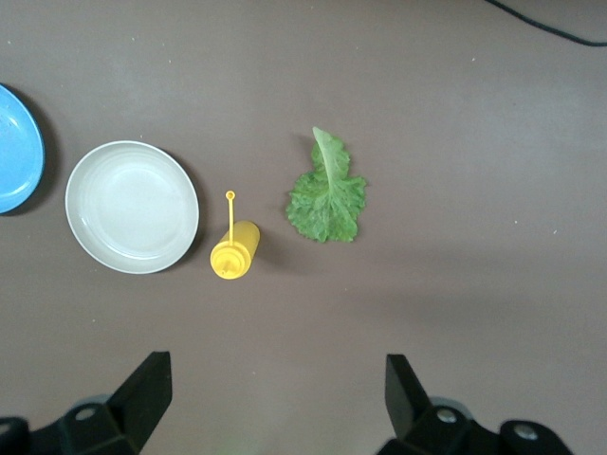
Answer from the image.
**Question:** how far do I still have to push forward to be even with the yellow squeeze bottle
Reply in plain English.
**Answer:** Around 26.1 cm to go.

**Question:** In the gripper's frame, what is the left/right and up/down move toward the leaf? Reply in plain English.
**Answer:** Go 4.4 cm to the right and 4.9 cm up.

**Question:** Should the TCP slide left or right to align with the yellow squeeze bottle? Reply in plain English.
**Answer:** Left, judging by the image.

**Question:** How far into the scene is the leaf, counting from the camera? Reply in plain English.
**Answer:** 54.2 cm or so.

